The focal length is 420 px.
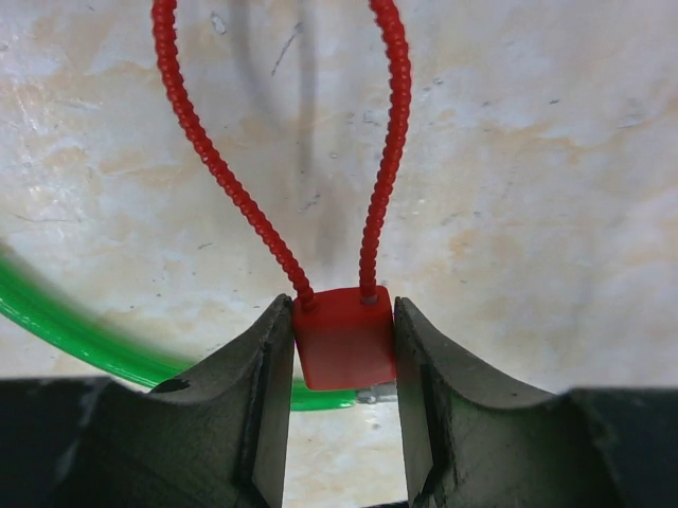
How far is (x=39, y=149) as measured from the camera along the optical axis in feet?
0.455

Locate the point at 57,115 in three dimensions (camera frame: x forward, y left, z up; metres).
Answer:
(0.135, 0.094, 0.046)

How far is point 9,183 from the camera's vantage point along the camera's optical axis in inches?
5.60

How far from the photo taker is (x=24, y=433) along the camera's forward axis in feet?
0.105

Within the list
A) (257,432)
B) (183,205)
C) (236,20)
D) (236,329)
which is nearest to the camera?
(257,432)

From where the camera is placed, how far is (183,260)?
0.553 ft

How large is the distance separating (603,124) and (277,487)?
18.2 cm

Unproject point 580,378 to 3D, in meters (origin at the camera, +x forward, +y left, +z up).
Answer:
(0.256, -0.147, -0.077)

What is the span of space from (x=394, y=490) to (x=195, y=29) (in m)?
0.291

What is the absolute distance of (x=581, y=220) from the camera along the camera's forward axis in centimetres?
19.5

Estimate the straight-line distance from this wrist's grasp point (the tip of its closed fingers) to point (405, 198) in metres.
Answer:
0.054

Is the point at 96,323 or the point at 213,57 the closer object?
the point at 213,57

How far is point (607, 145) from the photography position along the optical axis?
0.177 metres

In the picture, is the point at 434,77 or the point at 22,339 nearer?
the point at 434,77

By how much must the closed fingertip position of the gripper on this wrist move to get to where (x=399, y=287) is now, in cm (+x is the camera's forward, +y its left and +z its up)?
(4.6, -2.5, 0.4)

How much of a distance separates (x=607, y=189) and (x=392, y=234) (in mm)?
103

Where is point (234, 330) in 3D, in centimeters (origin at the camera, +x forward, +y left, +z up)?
(19.1, 5.1, -3.5)

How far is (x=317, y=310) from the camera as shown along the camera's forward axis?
0.447ft

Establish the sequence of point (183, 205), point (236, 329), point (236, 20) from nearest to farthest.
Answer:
point (236, 20)
point (183, 205)
point (236, 329)

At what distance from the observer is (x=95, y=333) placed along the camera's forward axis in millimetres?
174

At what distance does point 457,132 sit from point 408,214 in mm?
38

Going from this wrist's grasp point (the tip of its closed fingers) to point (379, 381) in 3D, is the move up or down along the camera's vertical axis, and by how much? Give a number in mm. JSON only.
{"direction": "down", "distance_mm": 25}

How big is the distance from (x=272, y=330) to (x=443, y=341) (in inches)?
1.75

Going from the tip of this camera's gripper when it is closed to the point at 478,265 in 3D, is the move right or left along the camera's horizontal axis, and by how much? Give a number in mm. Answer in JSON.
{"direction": "right", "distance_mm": 63}

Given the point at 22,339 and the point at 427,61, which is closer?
the point at 427,61

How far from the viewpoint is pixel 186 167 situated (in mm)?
150

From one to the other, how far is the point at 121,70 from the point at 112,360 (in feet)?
0.380
